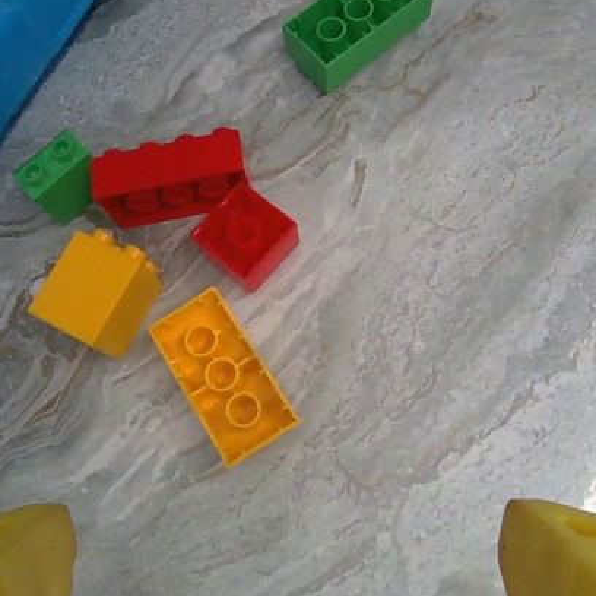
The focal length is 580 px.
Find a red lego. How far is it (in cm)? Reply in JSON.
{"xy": [154, 183], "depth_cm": 23.4}
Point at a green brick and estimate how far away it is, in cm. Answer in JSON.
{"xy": [53, 178], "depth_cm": 24.3}
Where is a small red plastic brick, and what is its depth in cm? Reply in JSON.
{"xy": [247, 234], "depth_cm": 23.5}
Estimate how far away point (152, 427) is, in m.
0.240
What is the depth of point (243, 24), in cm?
28.7
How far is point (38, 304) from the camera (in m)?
0.225
